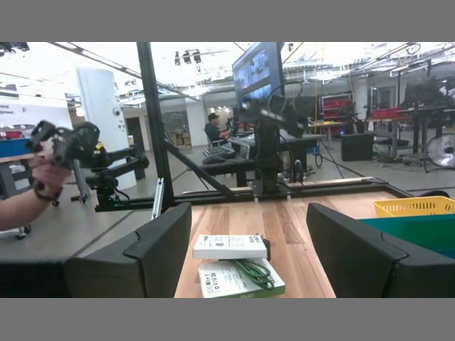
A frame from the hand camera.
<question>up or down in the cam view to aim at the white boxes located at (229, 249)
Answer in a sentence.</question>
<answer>Seen from the hand camera, aiming at the white boxes located at (229, 249) calls for a shift down.</answer>
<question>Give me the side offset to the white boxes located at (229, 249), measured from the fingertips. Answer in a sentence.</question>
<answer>The lateral move that lines the hand up with the white boxes located at (229, 249) is 0.9 cm to the left.</answer>
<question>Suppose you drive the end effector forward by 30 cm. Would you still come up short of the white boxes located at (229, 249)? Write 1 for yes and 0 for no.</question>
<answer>0</answer>
